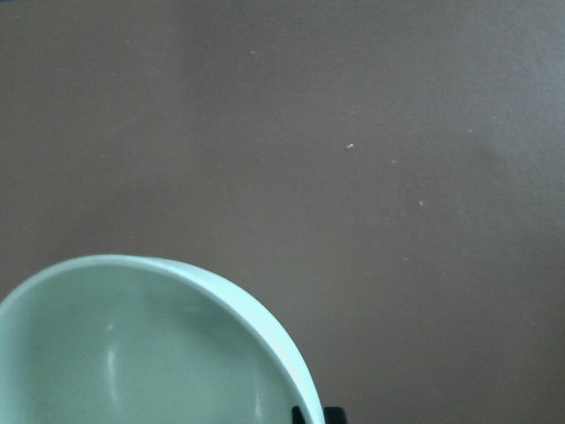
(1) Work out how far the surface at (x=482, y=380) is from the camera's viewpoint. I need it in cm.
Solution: 17.9
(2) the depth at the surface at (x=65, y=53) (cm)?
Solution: 19.4
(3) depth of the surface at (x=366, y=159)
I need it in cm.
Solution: 18.2
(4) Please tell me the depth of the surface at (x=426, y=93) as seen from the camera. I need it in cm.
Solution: 17.8
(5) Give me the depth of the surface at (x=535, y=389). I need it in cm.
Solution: 17.7
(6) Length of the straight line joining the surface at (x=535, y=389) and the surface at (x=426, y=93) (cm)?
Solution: 13.8
